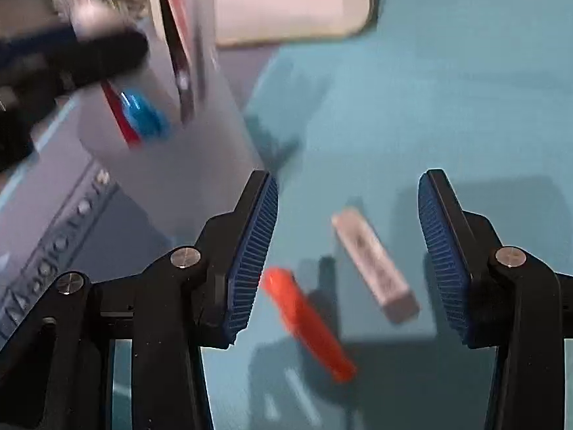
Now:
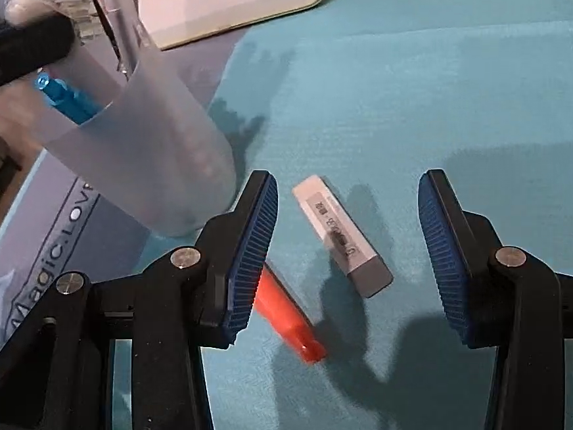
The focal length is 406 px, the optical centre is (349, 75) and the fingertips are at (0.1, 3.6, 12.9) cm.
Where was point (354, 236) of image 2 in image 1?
[388, 269]
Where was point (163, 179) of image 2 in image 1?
[209, 199]
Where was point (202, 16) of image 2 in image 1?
[237, 25]
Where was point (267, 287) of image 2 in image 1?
[295, 305]
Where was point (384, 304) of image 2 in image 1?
[411, 331]
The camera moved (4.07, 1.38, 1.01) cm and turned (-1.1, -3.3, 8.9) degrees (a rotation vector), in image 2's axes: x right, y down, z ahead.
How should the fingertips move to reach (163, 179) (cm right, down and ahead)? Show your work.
Match in image 1: (209, 199)
Lens distortion: too large to triangulate
Depth: about 17.0 cm
Right of the camera: about -8.6 cm
Down from the camera: about 4.8 cm
Offset = (right, down, depth) - fingertips = (-8.6, 4.8, 17.0) - (0.1, 3.6, 12.9) = (-8.7, 1.2, 4.1) cm
If I closed now, would that point be between the fingertips? no
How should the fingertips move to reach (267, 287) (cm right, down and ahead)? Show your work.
Match in image 1: (295, 305)
Lens distortion: too large to triangulate
Depth: about 15.7 cm
Right of the camera: about -3.6 cm
Down from the camera: about 9.2 cm
Offset = (right, down, depth) - fingertips = (-3.6, 9.2, 15.7) - (0.1, 3.6, 12.9) = (-3.7, 5.6, 2.8) cm
If I closed now, would that point be between the fingertips? no
